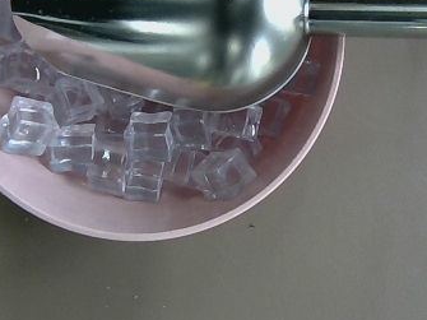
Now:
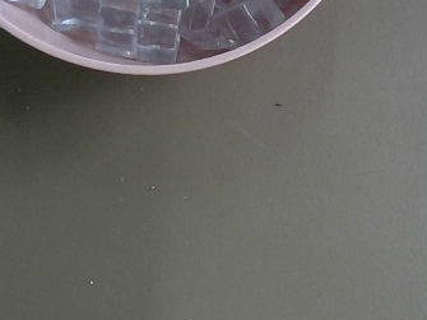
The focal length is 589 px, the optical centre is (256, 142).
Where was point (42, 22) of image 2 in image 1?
[41, 164]
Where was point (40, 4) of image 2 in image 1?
[39, 151]
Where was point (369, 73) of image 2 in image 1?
[336, 200]
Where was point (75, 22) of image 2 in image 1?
[71, 161]
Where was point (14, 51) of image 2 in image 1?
hidden
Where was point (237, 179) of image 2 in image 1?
[212, 292]
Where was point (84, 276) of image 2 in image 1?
out of view
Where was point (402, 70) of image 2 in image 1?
[366, 199]
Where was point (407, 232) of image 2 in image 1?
out of view
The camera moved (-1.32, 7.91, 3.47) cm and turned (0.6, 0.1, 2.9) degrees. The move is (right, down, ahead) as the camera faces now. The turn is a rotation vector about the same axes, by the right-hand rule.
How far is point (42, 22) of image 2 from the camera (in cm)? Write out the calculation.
Match in image 1: (41, 164)
Lens distortion: small
Corrected for the turn = (41, 164) rotated by (-0.6, -0.1, -2.9) degrees = (41, 181)
Disparity in y = 181 − 22 = 159 px
Pixels from centre = 181 − 142 = 39 px
Depth = (focal length × move down − pixels from centre × move ahead) ÷ disparity = (589 × 7.91 − 39 × 3.47) ÷ 159 = (4658.99 − 135.33) ÷ 159 = 4523.66 ÷ 159 = 28.5 cm
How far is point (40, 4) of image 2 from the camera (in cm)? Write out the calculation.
Match in image 1: (39, 151)
Lens distortion: small
Corrected for the turn = (39, 151) rotated by (-0.6, -0.1, -2.9) degrees = (39, 168)
Disparity in y = 168 − 4 = 164 px
Pixels from centre = 168 − 142 = 26 px
Depth = (focal length × move down − pixels from centre × move ahead) ÷ disparity = (589 × 7.91 − 26 × 3.47) ÷ 164 = (4658.99 − 90.22) ÷ 164 = 4568.77 ÷ 164 = 27.9 cm
